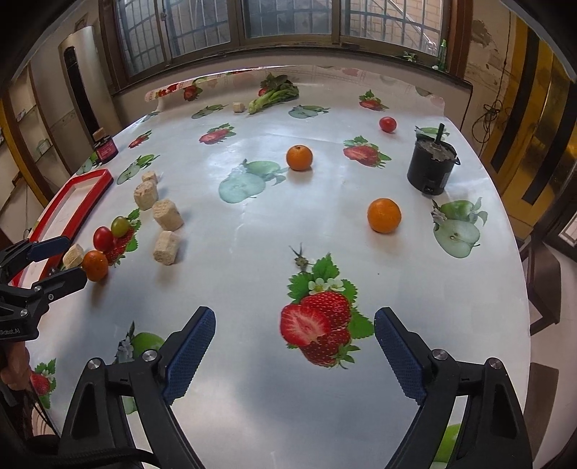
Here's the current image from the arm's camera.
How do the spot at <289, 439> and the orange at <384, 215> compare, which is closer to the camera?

spot at <289, 439>

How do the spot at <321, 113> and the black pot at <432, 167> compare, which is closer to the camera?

black pot at <432, 167>

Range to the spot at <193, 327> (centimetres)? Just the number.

8.7

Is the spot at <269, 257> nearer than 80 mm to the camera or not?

no

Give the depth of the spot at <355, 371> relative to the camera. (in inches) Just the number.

5.6

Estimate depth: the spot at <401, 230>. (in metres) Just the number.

0.216

